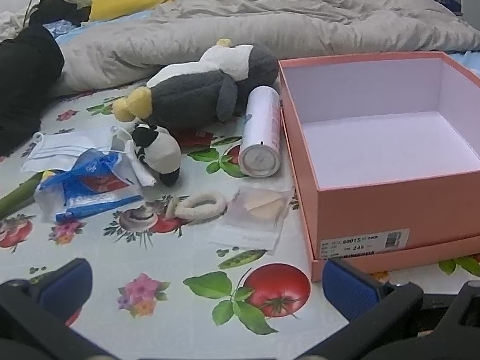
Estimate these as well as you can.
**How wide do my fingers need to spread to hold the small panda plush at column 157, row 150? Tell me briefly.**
About 5.6 cm.

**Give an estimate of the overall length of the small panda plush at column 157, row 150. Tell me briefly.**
Best guess, 9.1 cm.

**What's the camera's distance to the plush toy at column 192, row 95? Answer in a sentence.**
The camera is 56.6 cm from the plush toy at column 192, row 95.

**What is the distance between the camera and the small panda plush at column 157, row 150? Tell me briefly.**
About 49.9 cm from the camera.

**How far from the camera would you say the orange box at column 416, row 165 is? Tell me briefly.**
About 46.9 cm.

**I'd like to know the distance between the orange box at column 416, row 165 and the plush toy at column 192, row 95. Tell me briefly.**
Just about 36.4 cm.

